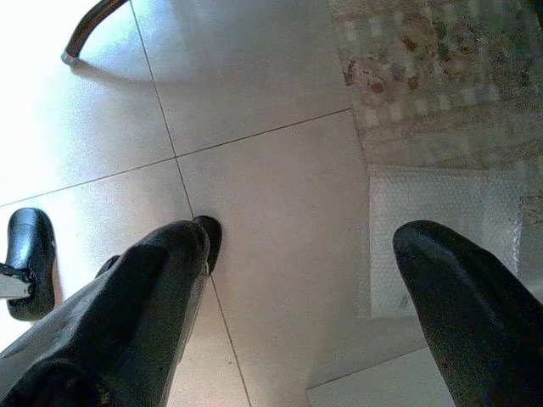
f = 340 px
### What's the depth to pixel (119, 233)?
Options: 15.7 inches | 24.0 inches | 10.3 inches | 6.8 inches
24.0 inches

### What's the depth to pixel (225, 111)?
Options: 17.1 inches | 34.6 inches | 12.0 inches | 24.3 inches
24.3 inches

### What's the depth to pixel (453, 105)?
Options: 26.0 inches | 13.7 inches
26.0 inches

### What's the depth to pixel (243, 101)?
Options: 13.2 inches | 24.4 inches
24.4 inches

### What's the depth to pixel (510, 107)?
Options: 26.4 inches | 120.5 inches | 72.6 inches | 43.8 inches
26.4 inches

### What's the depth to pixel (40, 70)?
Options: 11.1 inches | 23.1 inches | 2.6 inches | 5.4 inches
23.1 inches

